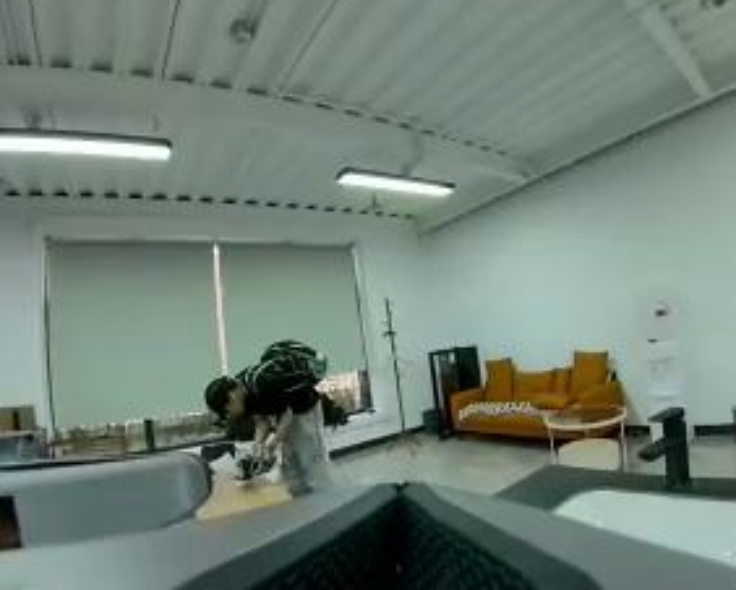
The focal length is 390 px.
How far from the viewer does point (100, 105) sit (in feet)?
5.987

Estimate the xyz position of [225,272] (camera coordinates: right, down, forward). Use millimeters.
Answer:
(-1484, -228, 3989)

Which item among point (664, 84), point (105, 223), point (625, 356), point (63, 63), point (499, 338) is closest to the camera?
point (63, 63)

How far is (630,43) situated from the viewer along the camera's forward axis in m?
1.867

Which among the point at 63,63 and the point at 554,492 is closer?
the point at 554,492

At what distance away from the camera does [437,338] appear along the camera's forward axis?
4.861m

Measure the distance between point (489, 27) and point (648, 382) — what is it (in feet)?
8.914

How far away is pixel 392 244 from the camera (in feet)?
15.888

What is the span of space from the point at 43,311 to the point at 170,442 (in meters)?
1.683

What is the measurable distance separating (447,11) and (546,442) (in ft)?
11.121

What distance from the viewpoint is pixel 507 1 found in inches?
64.26

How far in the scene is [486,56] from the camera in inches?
81.00

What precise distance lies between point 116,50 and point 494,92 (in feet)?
7.604

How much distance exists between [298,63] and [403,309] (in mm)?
3199

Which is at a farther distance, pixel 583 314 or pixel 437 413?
pixel 437 413

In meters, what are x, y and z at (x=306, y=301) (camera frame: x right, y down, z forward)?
(-0.687, 0.073, 4.365)

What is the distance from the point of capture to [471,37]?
190.4cm

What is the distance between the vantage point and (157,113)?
6.509 feet

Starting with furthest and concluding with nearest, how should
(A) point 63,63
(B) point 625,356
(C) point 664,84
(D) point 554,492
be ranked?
(B) point 625,356, (C) point 664,84, (A) point 63,63, (D) point 554,492

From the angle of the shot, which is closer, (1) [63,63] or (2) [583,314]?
(1) [63,63]

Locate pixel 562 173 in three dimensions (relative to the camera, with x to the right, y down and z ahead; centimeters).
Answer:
(184.2, -116.6, 337.3)

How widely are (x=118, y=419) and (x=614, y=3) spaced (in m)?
4.864

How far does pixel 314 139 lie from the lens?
9.447ft
